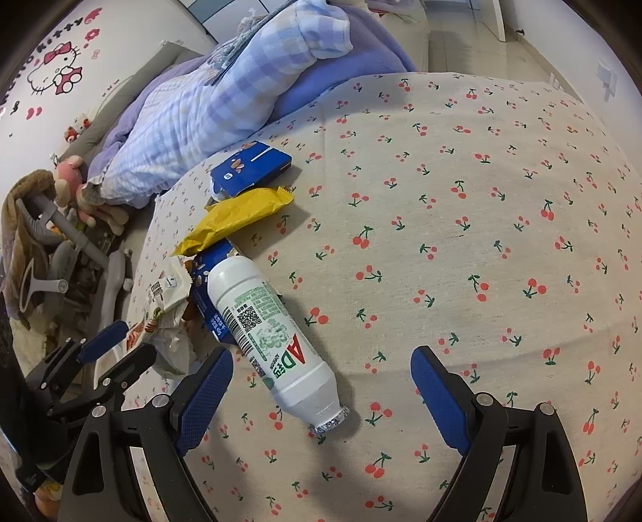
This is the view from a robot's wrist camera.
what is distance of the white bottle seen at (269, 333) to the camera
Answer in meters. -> It's 0.13 m away.
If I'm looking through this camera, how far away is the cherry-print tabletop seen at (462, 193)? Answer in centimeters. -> That's 16 cm.
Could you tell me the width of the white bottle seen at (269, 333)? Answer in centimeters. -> I'd say 3 cm.
